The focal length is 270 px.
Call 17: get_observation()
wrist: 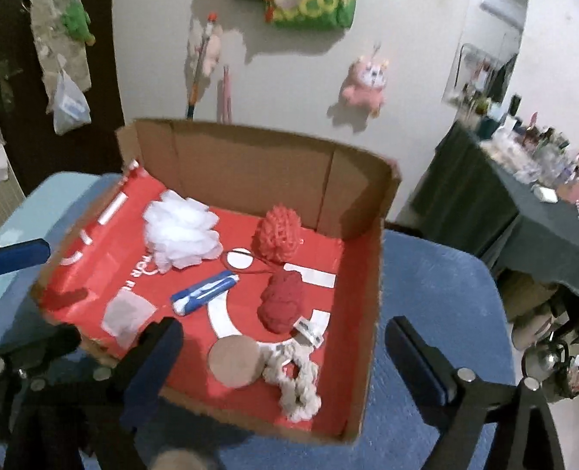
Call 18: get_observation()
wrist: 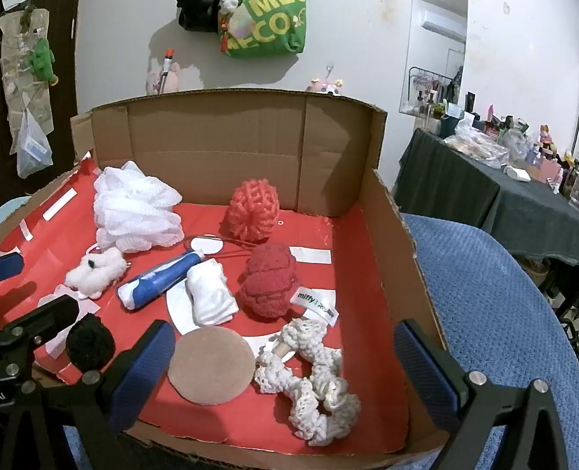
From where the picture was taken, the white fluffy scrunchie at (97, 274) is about seventeen centimetres away.
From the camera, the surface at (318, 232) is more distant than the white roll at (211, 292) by eleven centimetres.
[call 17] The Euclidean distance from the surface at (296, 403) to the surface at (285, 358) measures five centimetres.
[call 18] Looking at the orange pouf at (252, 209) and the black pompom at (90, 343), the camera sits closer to the black pompom.
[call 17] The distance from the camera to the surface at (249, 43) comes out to ninety-four centimetres.
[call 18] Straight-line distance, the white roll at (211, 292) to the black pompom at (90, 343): nine centimetres.
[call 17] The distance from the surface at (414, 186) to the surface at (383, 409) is one hundred twenty-three centimetres.
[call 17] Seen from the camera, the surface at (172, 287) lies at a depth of twenty-eight centimetres.
